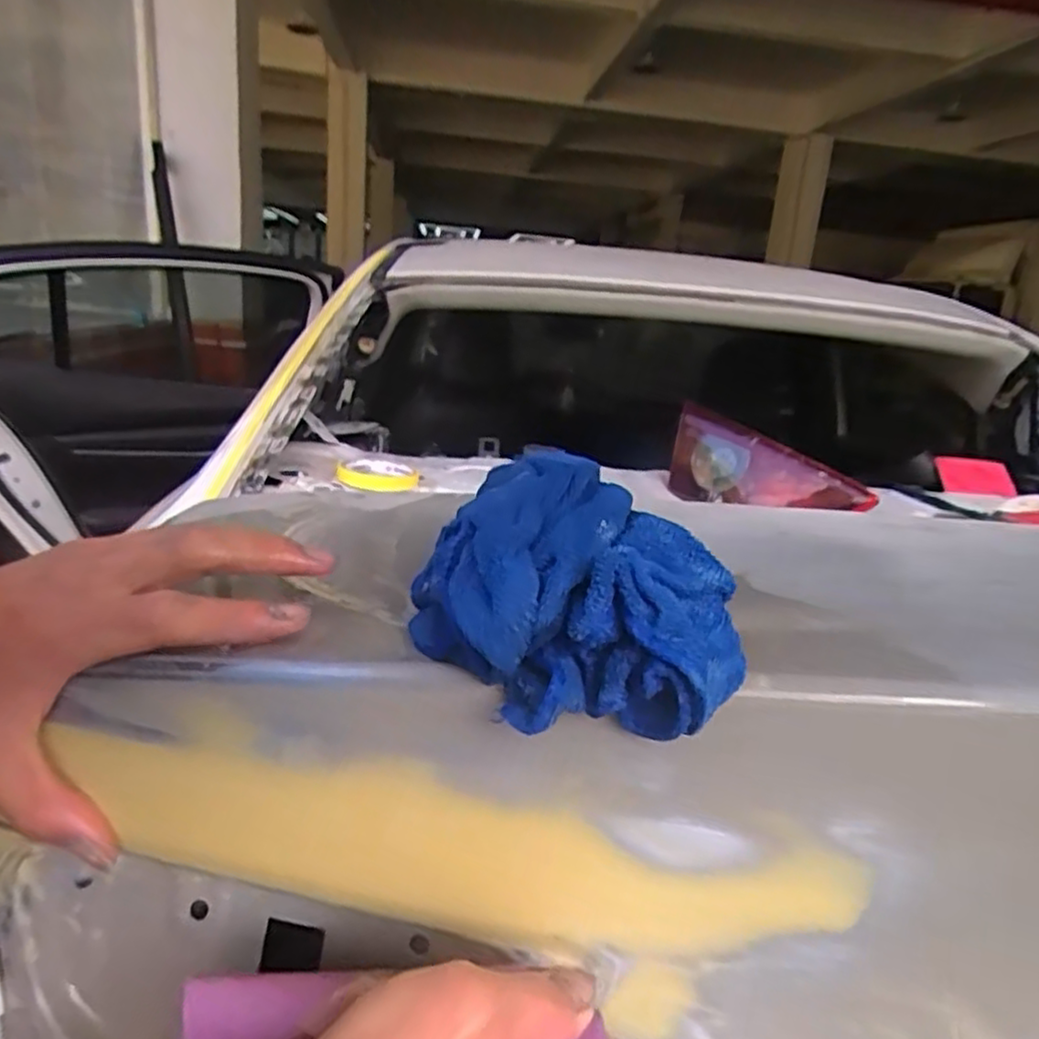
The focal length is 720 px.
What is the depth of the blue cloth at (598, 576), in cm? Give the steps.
Edge pixels: (455, 512), (710, 718)
True span ≈ 10.5 cm
Apparent span = √((710 − 455)² + (718 − 512)²) = 328 px
Depth = focal length × true span ÷ apparent span = 720 × 10.5 ÷ 328 = 23.0 cm
